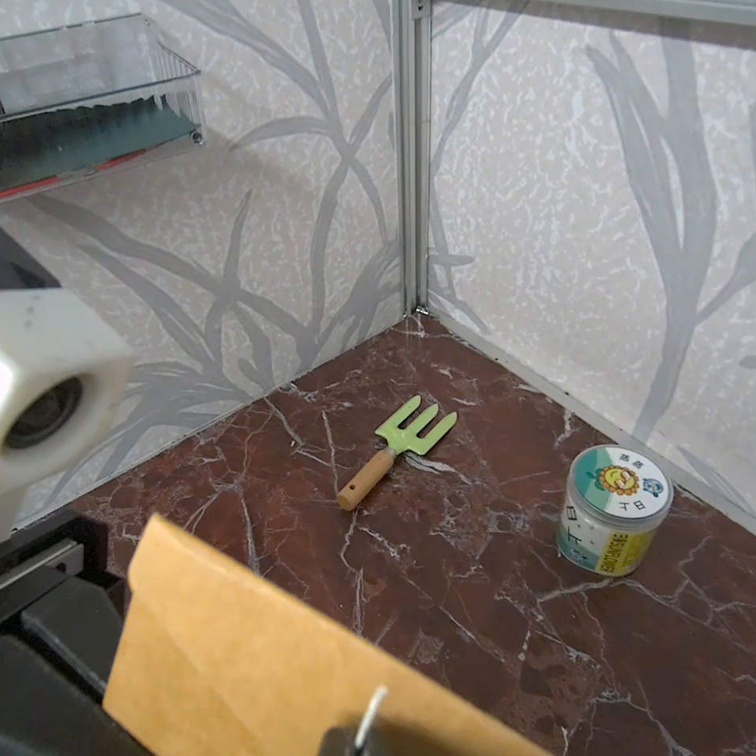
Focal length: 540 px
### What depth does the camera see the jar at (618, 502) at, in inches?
roughly 18.1 inches

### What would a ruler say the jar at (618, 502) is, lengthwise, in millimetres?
roughly 110 millimetres

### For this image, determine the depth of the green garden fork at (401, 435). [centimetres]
roughly 64.5 centimetres

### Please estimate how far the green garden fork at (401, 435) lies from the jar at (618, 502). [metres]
roughly 0.256 metres

